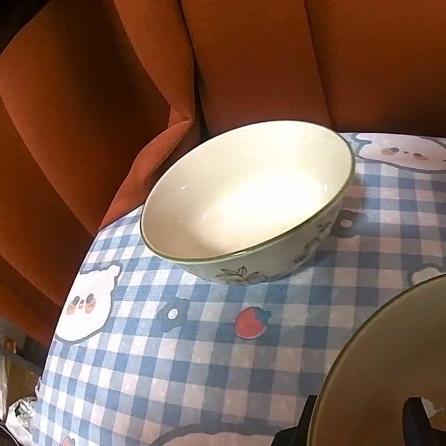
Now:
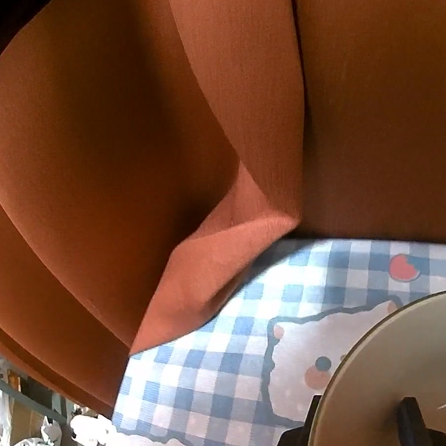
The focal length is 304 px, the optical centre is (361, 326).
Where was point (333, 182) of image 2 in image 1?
[221, 99]
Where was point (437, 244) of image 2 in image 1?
hidden
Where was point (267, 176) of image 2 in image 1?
[174, 97]
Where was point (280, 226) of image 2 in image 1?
[183, 125]
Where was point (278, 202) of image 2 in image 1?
[182, 112]
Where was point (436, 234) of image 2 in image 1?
hidden
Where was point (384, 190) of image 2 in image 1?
[253, 98]
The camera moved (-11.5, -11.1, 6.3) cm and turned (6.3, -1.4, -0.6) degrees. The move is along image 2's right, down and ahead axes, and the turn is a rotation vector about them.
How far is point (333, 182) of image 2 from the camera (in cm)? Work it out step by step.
Match in image 1: (221, 99)
Lens distortion: too large to triangulate
Depth by eye: about 18.0 cm
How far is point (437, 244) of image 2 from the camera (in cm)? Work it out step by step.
Match in image 1: hidden, so can't triangulate
Depth by eye: about 23.6 cm
